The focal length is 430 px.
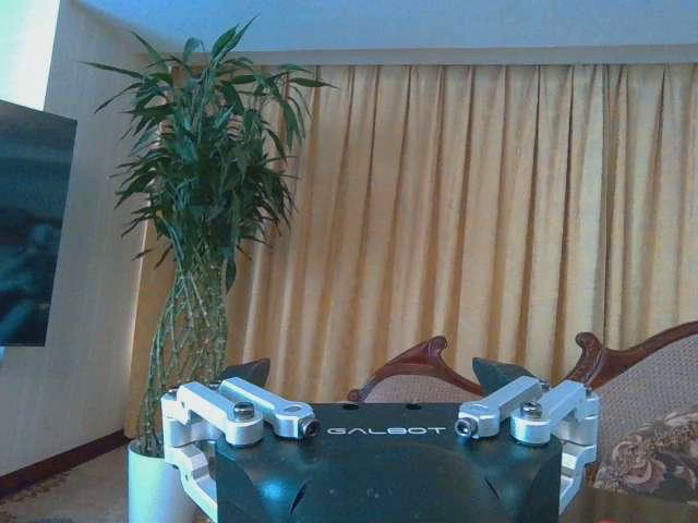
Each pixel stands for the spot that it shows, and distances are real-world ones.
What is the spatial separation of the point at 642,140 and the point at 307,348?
2049 mm

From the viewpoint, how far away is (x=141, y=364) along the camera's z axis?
2.517 metres

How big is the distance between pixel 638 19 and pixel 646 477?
176.1cm

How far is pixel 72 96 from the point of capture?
202.3 cm

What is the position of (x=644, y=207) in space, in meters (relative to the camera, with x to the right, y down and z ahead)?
(1.461, -0.296, 2.127)

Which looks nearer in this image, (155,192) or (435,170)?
(155,192)

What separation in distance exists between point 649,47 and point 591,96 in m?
0.293

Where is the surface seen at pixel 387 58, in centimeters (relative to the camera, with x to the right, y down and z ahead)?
(19.8, -113.7, 232.8)

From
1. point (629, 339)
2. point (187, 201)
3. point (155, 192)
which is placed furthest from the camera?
point (629, 339)

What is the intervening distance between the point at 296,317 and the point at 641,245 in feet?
5.957

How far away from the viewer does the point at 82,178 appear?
6.944 feet

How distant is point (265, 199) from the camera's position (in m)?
2.031

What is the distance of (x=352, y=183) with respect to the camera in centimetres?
240.4

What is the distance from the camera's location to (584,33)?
1901 millimetres

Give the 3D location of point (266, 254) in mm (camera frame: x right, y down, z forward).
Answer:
(-485, -71, 2464)

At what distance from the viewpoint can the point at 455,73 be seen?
2.351 metres

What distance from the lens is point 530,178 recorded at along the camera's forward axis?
221.7 cm

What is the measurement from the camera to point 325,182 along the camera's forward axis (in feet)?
7.983

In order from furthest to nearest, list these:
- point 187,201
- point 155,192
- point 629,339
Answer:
point 629,339 > point 155,192 > point 187,201

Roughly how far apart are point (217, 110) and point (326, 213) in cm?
78.7

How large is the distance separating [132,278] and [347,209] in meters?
1.334

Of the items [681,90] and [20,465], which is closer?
[20,465]
